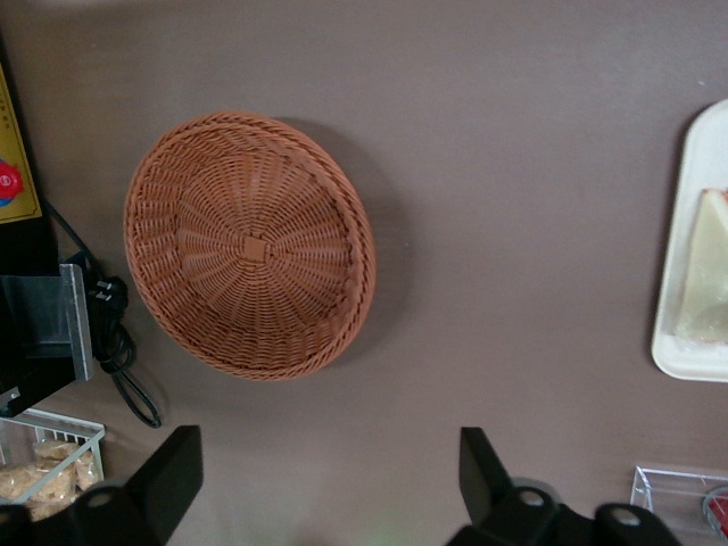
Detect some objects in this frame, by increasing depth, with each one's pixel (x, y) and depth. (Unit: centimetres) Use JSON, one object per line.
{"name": "white tray", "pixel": [704, 164], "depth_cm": 39.3}
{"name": "clear plastic container", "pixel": [677, 497], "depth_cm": 49.4}
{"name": "red round object", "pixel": [10, 178], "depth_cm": 50.8}
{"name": "brown wicker basket", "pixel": [246, 240], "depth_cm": 50.8}
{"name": "packaged bread", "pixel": [56, 487], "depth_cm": 64.4}
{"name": "packaged bread", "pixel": [39, 511], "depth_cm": 64.8}
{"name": "packaged bread", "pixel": [88, 471], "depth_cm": 65.6}
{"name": "packaged bread", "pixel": [48, 449], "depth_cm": 67.0}
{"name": "white plastic basket", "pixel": [17, 433], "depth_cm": 72.5}

